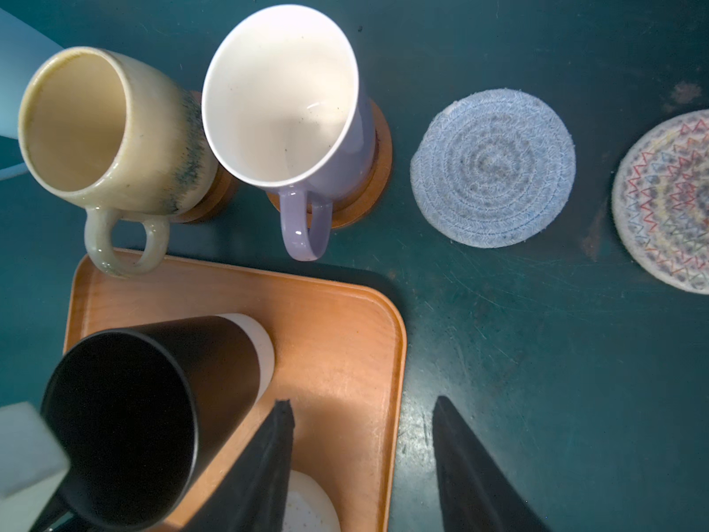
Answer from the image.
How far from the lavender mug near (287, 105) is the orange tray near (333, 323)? approx. 154 millimetres
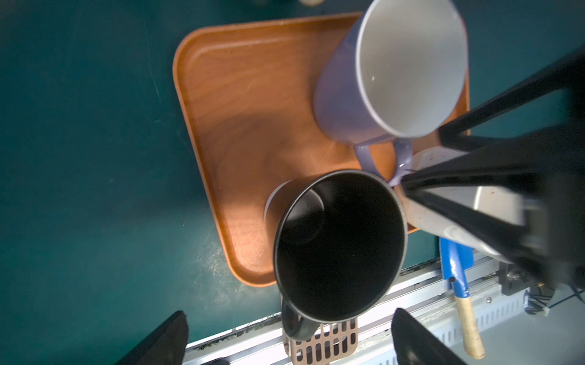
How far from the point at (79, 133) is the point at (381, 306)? approx. 358 millimetres
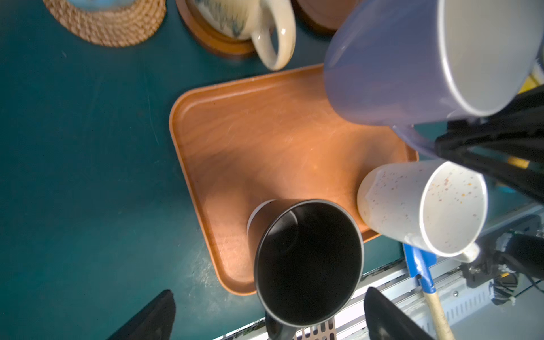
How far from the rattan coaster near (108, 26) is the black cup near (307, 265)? approx. 293 millimetres
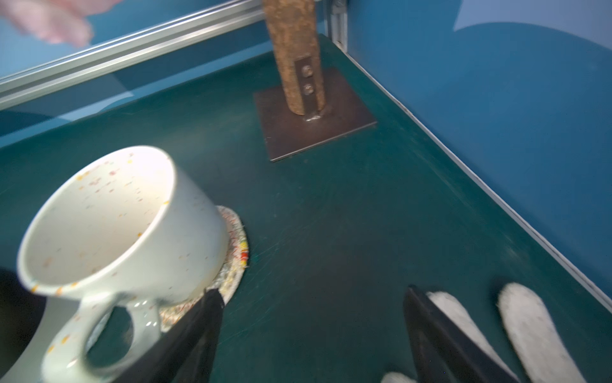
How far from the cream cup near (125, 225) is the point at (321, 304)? approx. 174 millimetres
